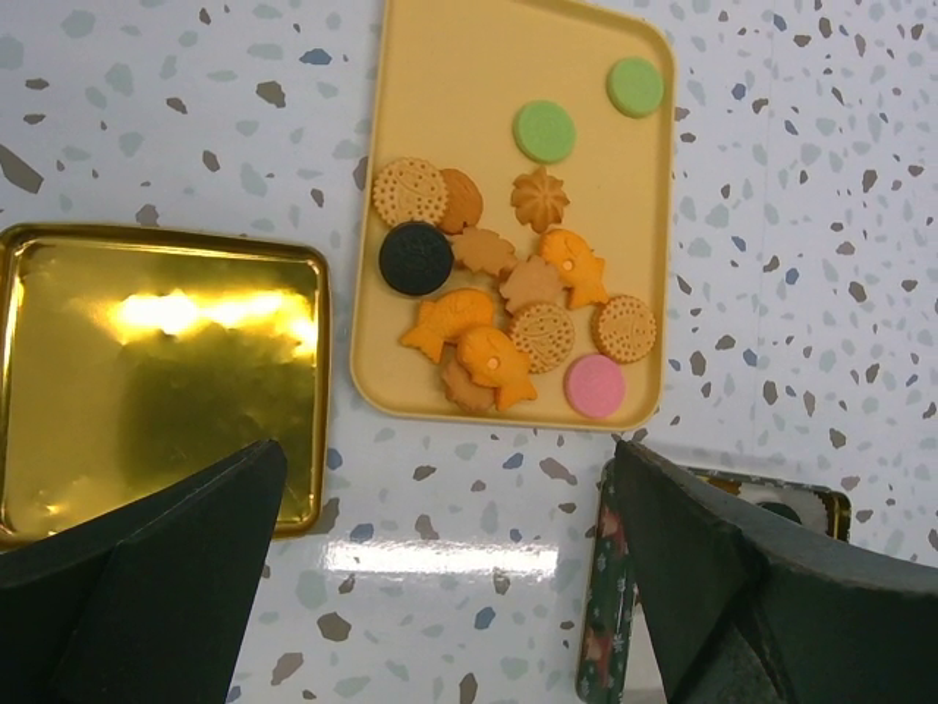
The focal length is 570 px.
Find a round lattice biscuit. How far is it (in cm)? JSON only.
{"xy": [408, 191], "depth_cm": 36.0}
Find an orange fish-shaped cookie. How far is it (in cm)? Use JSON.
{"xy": [463, 308], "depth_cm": 36.3}
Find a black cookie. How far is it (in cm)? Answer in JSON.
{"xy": [415, 260], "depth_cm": 35.4}
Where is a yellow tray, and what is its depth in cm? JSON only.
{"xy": [466, 62], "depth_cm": 39.6}
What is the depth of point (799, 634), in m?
0.066
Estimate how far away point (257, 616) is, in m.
0.335
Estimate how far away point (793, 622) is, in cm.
6.7
